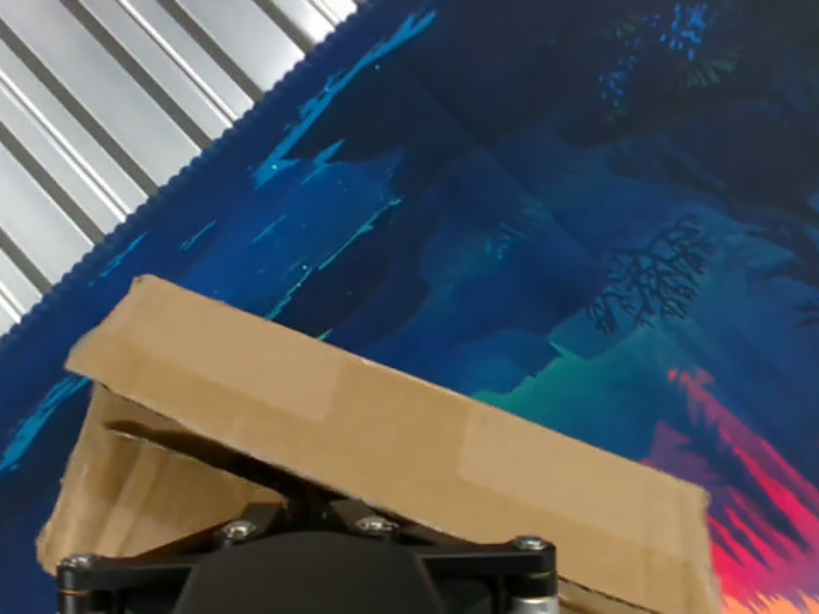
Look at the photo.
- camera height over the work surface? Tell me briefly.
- It's 41.1 cm up.
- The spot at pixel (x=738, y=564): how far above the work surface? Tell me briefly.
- Its height is 0.0 cm.
